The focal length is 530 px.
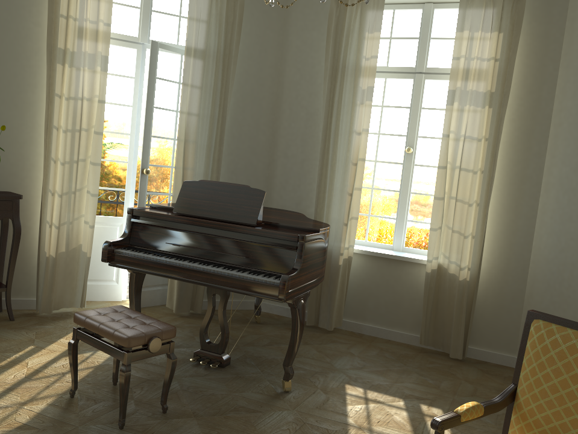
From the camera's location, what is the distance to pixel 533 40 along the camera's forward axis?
480 cm

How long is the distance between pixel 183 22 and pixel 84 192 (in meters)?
2.08

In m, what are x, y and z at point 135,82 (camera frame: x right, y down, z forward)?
(-1.58, -1.38, 5.49)

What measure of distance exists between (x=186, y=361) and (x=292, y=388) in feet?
2.91

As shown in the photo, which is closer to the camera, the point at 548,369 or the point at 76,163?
the point at 548,369

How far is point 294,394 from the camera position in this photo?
12.5ft

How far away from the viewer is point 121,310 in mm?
3474

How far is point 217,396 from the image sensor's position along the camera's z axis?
11.9 ft

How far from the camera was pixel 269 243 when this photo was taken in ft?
12.1

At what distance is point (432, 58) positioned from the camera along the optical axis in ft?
17.8

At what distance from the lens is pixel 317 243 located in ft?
12.6

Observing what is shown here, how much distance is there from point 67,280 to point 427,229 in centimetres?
359

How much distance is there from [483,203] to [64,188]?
3.85m

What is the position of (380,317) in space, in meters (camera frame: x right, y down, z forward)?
(0.92, 1.02, 5.43)

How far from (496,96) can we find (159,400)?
3.74m

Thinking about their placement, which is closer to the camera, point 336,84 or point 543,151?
point 543,151

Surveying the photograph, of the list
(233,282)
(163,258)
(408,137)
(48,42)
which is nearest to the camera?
(233,282)

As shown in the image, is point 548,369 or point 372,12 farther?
point 372,12

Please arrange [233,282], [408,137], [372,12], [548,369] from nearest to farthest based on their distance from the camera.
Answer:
[548,369] → [233,282] → [372,12] → [408,137]

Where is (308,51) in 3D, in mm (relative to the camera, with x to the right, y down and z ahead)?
(208, -1731, 5610)

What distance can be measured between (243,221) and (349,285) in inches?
80.7

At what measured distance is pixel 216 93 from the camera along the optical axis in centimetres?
533

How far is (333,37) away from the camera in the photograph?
5.29 m
